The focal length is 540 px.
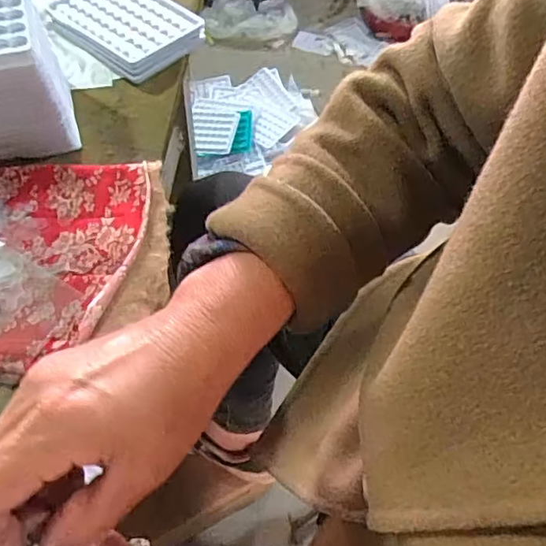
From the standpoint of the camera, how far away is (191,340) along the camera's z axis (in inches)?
9.74

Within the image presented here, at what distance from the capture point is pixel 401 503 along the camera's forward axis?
217 millimetres

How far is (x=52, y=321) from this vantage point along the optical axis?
34.7cm

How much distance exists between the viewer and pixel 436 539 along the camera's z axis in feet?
0.67

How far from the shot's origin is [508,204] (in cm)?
18.9

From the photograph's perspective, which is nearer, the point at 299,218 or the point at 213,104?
the point at 299,218

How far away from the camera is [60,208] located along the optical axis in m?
0.40

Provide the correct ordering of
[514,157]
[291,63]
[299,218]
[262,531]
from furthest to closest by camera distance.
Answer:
1. [291,63]
2. [262,531]
3. [299,218]
4. [514,157]

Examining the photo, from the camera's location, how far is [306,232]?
267 mm

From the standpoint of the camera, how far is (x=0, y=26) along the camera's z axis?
0.37m

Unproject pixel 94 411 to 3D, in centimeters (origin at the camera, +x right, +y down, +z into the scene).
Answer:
(-7.0, 5.5, 21.4)

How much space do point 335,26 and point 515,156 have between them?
1.75 meters

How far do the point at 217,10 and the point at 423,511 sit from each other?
1.67 meters

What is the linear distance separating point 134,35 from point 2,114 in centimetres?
15.8

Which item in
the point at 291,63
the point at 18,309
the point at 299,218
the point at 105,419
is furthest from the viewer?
the point at 291,63

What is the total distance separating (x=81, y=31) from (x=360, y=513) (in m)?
0.47

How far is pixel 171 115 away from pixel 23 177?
0.458 ft

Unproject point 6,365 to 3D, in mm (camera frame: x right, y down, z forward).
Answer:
(-163, 56, 332)

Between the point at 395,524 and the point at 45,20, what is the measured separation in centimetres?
52.2

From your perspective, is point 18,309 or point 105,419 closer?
point 105,419

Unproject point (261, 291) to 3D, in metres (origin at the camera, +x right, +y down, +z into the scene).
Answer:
(-0.006, 0.009, 0.263)

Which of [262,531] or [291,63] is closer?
[262,531]

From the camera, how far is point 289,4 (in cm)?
171.8
